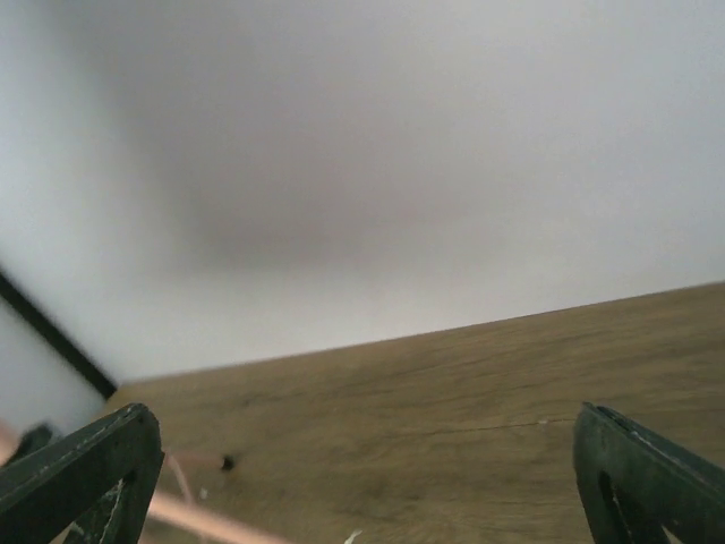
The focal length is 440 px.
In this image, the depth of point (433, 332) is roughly 633 millimeters.
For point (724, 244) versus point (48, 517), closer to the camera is point (48, 517).
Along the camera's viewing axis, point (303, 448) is 559 millimeters out.
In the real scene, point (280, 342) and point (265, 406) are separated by 110 millimeters, point to point.
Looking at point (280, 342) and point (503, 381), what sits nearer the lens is point (503, 381).
